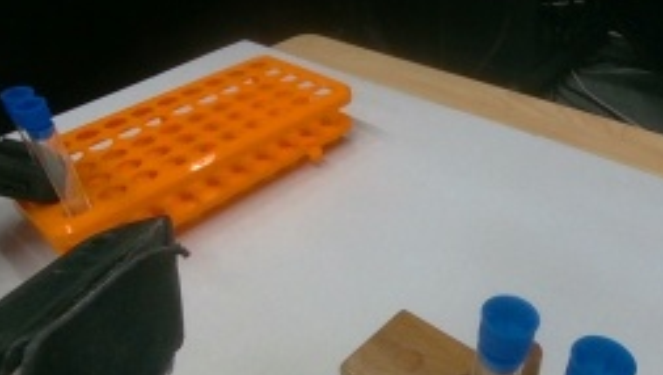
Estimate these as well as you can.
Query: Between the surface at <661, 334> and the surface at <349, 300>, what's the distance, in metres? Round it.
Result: 0.17
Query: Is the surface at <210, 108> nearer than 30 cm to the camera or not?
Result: nope
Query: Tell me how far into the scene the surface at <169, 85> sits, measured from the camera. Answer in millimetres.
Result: 630
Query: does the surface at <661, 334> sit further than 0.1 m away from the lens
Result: yep
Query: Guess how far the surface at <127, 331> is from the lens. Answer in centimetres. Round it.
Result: 8
